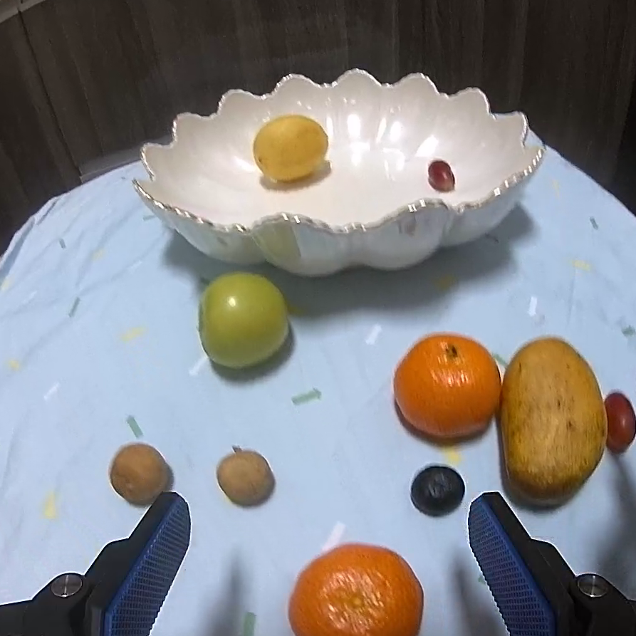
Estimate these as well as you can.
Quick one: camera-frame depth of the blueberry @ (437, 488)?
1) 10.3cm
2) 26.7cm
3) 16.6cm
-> 3
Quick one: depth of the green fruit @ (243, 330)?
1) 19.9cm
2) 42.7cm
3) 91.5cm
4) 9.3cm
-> 1
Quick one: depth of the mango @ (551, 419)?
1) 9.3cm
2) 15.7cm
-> 2
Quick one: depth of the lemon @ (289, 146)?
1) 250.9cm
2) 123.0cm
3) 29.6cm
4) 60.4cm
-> 3
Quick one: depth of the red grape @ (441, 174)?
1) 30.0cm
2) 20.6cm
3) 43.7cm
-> 1
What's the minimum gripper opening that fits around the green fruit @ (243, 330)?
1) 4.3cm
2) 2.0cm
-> 1
